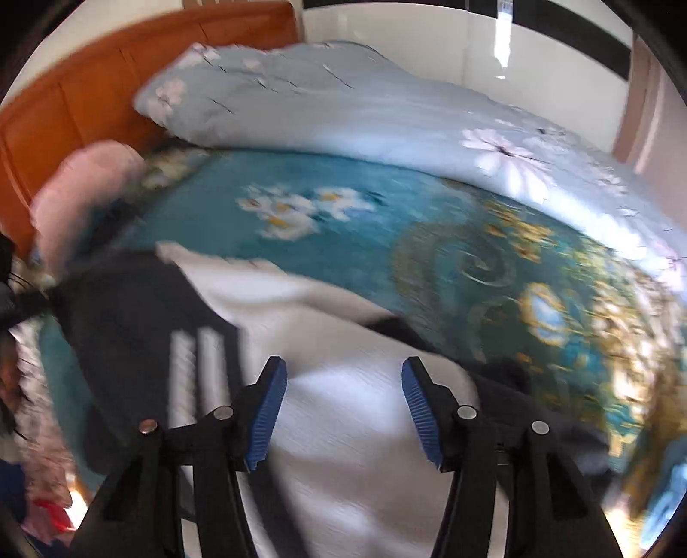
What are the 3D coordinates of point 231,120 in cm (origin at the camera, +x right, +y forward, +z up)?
(-29.9, 54.8, 46.8)

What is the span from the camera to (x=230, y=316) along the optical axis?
16.1 cm

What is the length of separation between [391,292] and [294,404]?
0.176 m

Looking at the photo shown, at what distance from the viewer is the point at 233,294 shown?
0.566 feet

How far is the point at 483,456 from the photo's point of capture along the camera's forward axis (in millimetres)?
53

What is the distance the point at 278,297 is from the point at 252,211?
27.3cm

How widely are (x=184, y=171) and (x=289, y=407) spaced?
2.240 feet

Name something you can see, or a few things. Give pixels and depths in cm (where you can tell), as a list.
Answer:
- bed (335, 241): 32.8 cm
- black-and-white jacket (344, 429)
- pink pillow (82, 193)
- folded blue quilt (365, 112): 51.6 cm

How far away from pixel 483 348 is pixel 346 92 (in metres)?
0.852

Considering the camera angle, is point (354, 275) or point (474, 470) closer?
point (474, 470)

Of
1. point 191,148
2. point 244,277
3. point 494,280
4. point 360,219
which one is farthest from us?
point 191,148

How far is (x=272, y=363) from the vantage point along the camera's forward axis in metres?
0.109

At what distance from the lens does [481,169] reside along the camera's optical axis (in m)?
0.358

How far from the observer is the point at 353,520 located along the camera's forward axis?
0.085 m

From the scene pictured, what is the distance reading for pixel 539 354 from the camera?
20.8 centimetres

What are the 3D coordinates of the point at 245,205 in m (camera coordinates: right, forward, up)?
(-0.162, 0.402, 0.149)

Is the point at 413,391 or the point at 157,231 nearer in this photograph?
the point at 413,391

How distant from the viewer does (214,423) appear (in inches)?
2.73
